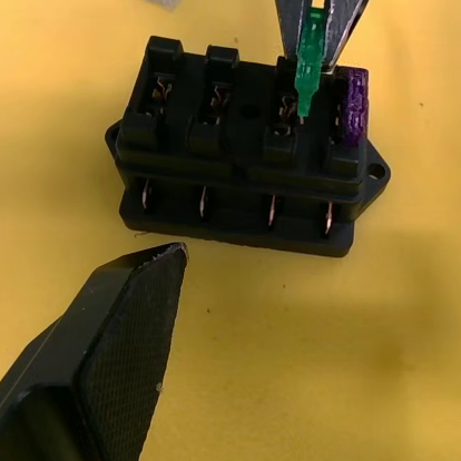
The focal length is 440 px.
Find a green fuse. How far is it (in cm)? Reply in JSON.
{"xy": [311, 54], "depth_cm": 9.1}
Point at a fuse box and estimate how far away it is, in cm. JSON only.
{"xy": [246, 160], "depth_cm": 10.6}
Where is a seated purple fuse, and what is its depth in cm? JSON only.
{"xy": [353, 105], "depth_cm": 10.7}
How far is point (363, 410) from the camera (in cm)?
11.2
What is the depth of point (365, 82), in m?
0.11
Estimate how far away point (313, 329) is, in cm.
11.9
